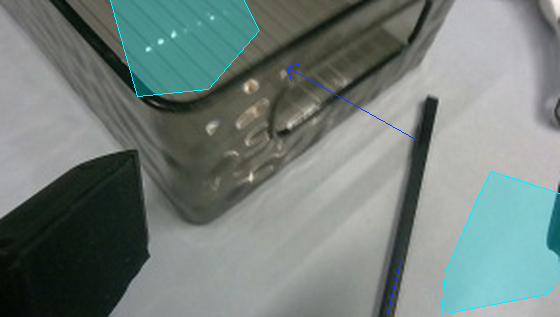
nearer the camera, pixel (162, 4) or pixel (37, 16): Pixel (37, 16)
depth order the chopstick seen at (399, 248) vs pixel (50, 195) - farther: The chopstick seen at (399, 248)
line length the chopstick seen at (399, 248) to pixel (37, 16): 0.160 m
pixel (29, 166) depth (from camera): 0.171 m
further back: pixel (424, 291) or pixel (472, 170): Pixel (472, 170)
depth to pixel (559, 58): 0.234 m
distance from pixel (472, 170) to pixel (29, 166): 0.189 m
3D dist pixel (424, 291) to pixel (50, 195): 0.136 m
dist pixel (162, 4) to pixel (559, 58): 0.228 m
